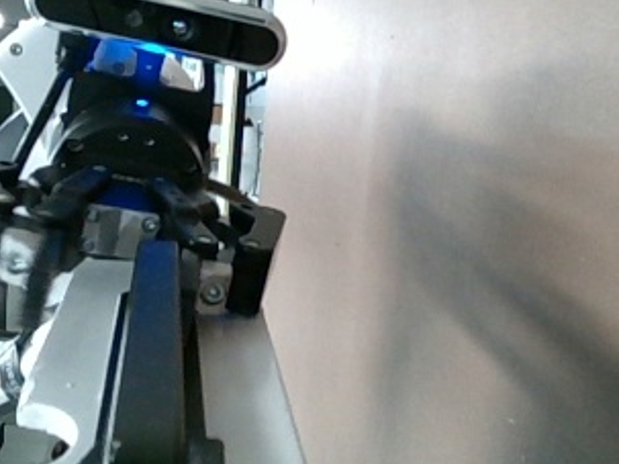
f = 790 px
Operator: State how much farther from the camera point <413, 244> is than point <515, 430>. Use inches. Tell me briefly.
Robot: Roughly 6.4 inches.
Operator: State how much farther from the camera point <427, 5> is than point <464, 370>. Use inches. Tell me briefly.
Robot: Roughly 3.5 inches.
Operator: State how much farther from the camera point <534, 399> is than point <60, 199>. Use inches. Tell me briefly.
Robot: Roughly 3.3 inches.
Operator: Tell me the distance from the viewpoint to point <615, 434>. Use inches. Tell me briefly.
Robot: Point <615, 434> sits about 11.8 inches away.
Operator: If I drew a straight line from point <427, 5> to point <515, 430>, how long would it be (inches)? Tell me briefly.
Robot: Somewhere around 11.3 inches.
